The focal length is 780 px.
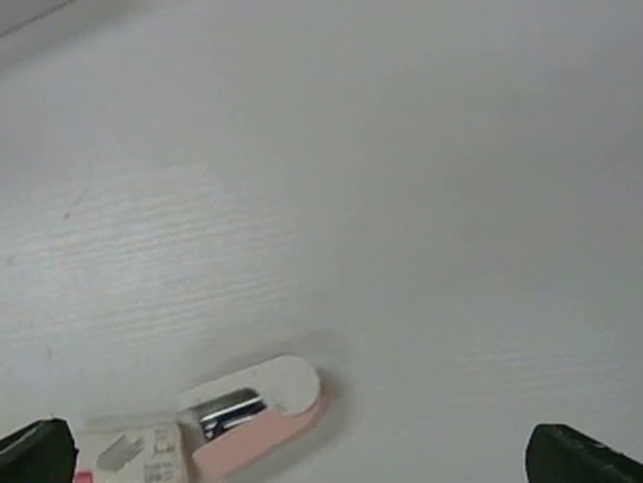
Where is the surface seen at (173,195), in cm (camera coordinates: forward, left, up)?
(37.1, 7.1, 2.1)

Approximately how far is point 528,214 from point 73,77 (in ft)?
0.757

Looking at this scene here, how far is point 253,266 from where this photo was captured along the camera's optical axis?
359 mm

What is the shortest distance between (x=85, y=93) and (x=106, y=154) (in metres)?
0.034

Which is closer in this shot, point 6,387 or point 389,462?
point 389,462

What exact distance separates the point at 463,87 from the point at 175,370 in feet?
0.611

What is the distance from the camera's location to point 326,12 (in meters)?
0.385

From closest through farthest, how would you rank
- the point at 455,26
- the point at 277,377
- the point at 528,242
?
the point at 277,377 → the point at 528,242 → the point at 455,26

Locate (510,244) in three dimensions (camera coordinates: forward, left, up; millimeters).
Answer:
(349, -84, -2)

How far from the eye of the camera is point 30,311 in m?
0.365

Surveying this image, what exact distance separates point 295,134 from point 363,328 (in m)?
0.098

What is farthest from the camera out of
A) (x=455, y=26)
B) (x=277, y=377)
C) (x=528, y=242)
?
(x=455, y=26)

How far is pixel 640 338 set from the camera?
334mm

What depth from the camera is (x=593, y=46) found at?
368mm

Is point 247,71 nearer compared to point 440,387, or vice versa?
point 440,387

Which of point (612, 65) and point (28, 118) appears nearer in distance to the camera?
point (612, 65)

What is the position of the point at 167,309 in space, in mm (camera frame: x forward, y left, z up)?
(358, 72, -32)

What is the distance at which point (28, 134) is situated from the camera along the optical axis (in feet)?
1.271

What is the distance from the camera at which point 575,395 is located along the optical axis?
1.085ft

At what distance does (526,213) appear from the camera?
1.155 feet

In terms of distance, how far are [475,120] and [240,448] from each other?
18.2 centimetres

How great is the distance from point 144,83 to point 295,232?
10.8 cm

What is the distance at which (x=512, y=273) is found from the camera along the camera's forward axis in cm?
34.6
